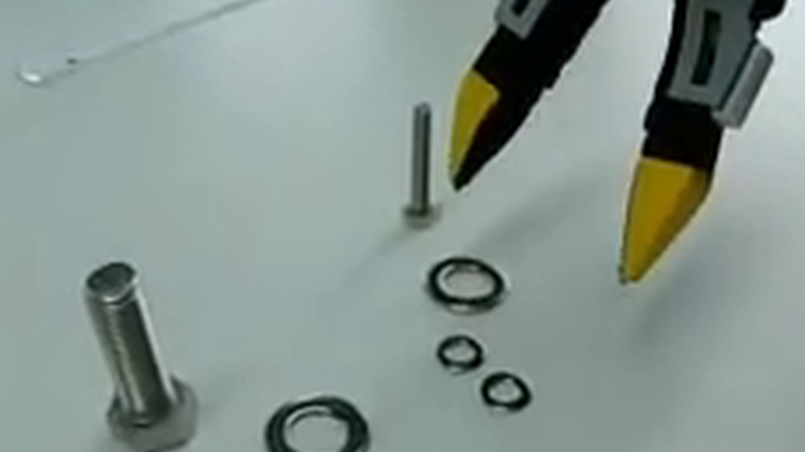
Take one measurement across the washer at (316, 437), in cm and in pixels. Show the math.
Physical span ≈ 3.7 cm
Edge pixels: (264, 437), (369, 437)
Span in pixels = 369 - 264 = 105 px
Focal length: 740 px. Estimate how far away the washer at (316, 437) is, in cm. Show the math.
Distance = focal length * physical span / span in pixels = 740 * 3.7 / 105 = 26.1 cm
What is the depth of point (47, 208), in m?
0.373
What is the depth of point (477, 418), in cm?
26.6
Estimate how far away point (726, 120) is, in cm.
24.1
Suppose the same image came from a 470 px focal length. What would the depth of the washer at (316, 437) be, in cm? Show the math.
Distance = focal length * physical span / span in pixels = 470 * 3.7 / 105 = 16.6 cm
